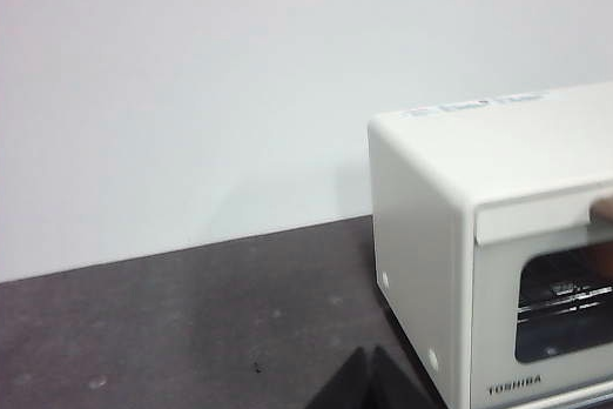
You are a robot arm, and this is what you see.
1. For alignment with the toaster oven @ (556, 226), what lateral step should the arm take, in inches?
4.3 in to the right
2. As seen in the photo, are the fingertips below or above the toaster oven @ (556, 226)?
Below
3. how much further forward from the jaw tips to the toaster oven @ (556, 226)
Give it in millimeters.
Roughly 197 mm
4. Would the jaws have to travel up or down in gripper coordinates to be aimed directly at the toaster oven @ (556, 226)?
Down
